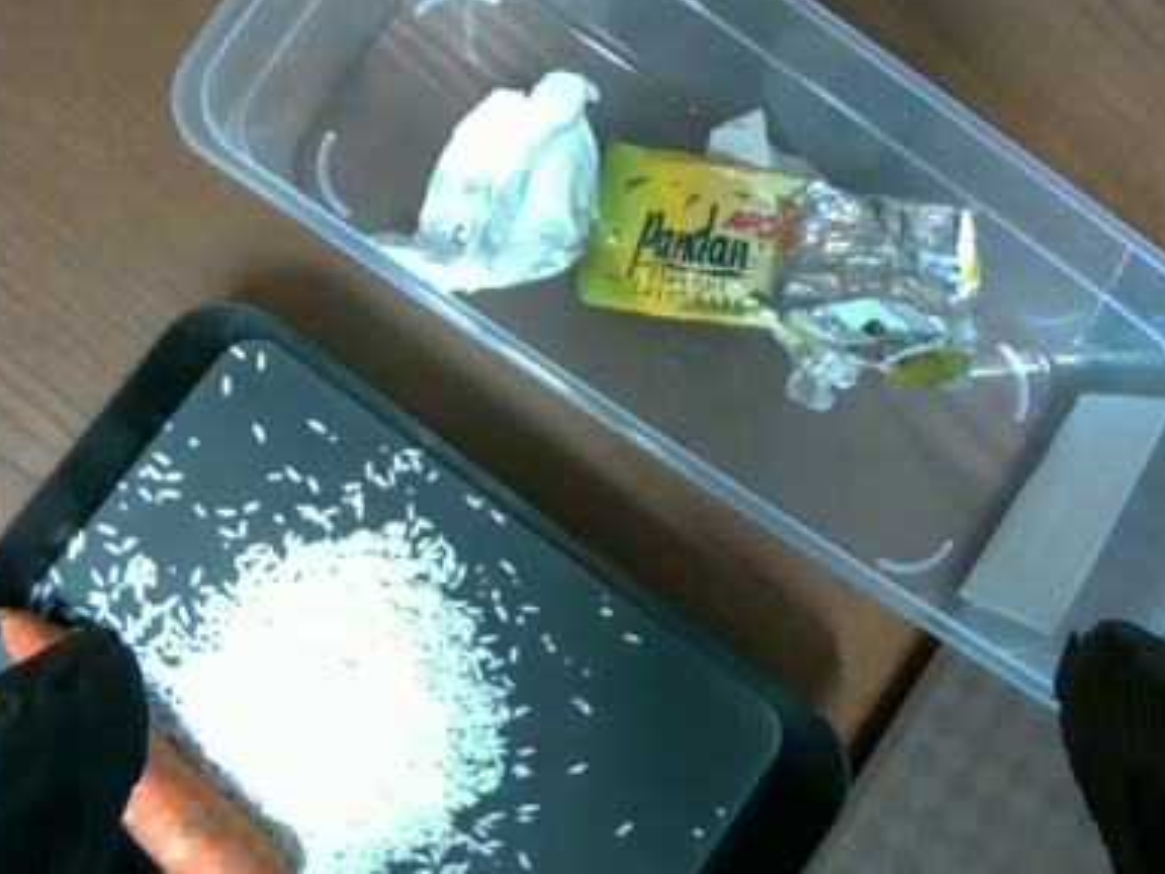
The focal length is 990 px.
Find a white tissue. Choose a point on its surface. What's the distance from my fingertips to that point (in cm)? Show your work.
Where the fingertips would meet: at (586, 678), depth ≈ 9.5 cm
White tissue: at (511, 189), depth ≈ 32.5 cm
Ahead = object depth - fingertip depth = 32.5 - 9.5 = 23.0 cm
Right of the fingertips ≈ -2.7 cm
Down from the fingertips ≈ -8.0 cm
Total distance = √(ahead² + right² + down²) = √(23.0² + (-2.7)² + (-8.0)²) = 24.5 cm
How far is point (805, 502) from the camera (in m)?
0.374
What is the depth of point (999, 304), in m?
0.379
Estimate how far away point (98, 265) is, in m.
0.343
